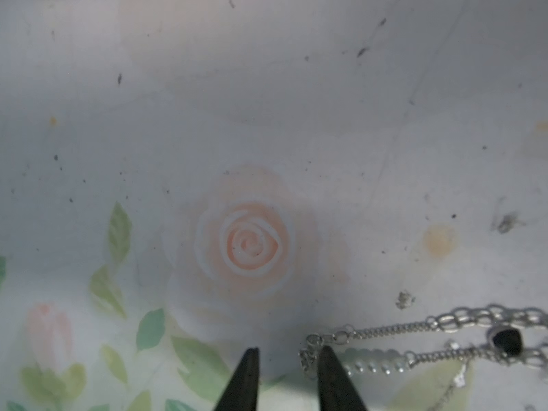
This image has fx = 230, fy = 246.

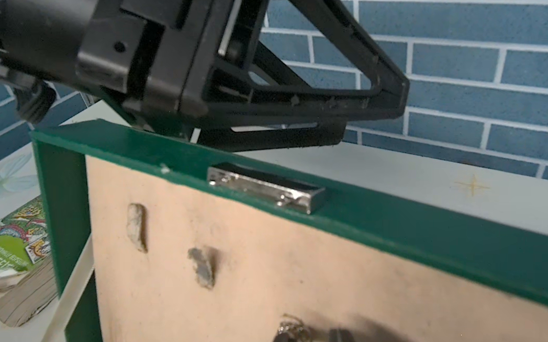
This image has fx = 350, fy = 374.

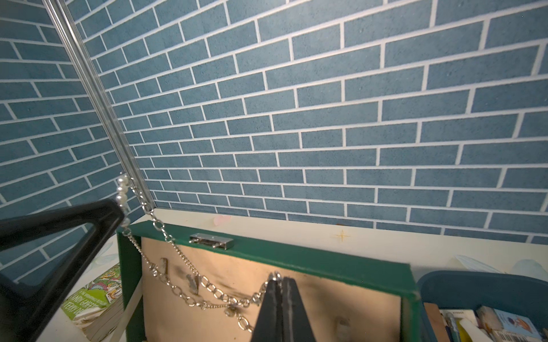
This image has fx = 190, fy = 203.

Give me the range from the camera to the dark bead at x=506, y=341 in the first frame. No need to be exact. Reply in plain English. Its depth is about 8 cm.
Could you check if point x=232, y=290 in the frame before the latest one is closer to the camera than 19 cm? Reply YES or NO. YES
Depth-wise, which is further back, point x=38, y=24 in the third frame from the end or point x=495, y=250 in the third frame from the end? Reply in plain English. Point x=38, y=24 in the third frame from the end is farther.
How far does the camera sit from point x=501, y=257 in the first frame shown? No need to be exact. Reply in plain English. The camera is 8 cm from point x=501, y=257 in the first frame shown.
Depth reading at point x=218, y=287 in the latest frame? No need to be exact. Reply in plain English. It's 15 cm away.
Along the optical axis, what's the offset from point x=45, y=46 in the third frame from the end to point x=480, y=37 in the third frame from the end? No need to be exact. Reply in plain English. Close to -6 cm.
